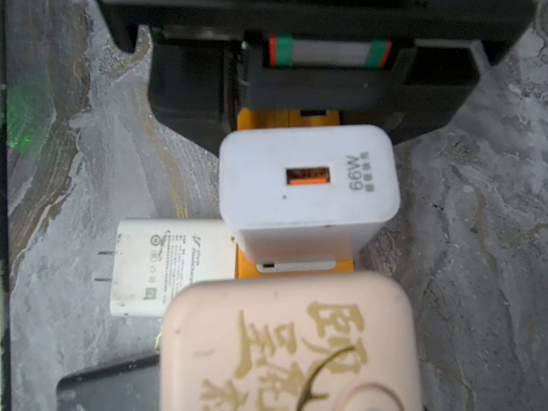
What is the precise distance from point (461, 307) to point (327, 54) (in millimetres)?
141

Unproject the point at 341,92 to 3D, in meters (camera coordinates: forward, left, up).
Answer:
(0.091, -0.020, 0.030)

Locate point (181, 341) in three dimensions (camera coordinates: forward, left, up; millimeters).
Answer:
(65, 19, -26)

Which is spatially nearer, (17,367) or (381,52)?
(381,52)

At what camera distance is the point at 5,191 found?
0.197 metres

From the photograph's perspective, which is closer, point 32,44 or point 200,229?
point 200,229

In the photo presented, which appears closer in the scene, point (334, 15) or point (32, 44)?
point (334, 15)

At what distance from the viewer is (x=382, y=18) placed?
7.4 centimetres

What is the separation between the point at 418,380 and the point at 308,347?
0.081 ft

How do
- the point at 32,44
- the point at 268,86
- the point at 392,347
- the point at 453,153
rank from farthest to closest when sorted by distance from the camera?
the point at 32,44, the point at 453,153, the point at 268,86, the point at 392,347

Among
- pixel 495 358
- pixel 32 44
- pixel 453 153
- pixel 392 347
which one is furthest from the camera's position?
pixel 32 44

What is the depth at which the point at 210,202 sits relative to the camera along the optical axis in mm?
181

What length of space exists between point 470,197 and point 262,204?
144 mm

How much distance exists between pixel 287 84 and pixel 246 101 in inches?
0.53

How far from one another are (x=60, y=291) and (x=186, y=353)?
6.04 inches

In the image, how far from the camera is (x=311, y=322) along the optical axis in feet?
0.211

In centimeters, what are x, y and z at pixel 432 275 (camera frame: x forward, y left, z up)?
(16.2, -8.4, -3.5)

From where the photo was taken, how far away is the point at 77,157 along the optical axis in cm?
19.5

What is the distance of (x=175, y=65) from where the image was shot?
0.310 ft

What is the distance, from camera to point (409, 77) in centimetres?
9.0

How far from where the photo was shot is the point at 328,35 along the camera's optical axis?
0.256 feet

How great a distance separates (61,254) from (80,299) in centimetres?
2.6

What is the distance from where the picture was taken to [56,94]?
20.7 centimetres
